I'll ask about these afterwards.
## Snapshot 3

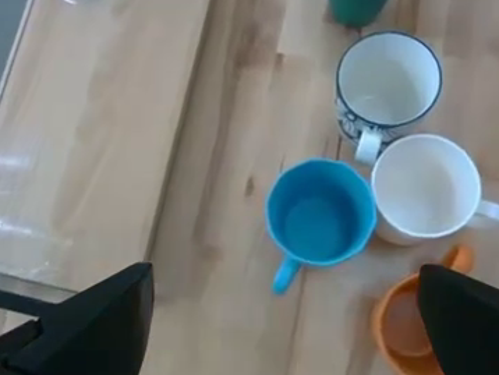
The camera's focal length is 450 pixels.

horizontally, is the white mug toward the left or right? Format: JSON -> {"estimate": "right"}
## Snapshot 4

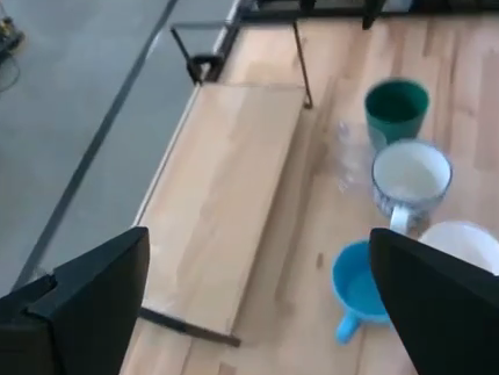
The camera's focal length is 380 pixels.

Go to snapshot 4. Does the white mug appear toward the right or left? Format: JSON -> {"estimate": "right"}
